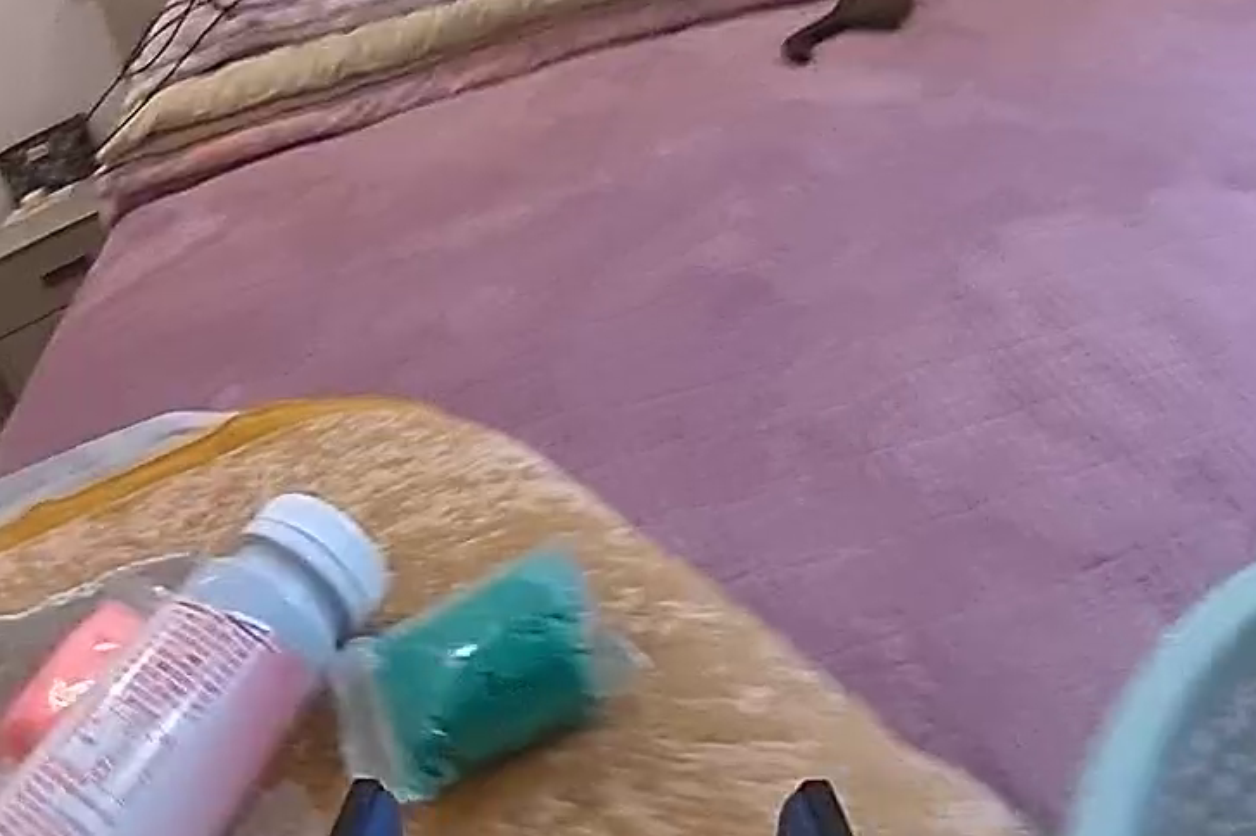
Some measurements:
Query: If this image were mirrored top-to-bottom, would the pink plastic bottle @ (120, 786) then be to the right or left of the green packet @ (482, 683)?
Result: Left
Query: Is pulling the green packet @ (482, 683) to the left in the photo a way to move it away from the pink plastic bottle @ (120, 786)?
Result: No
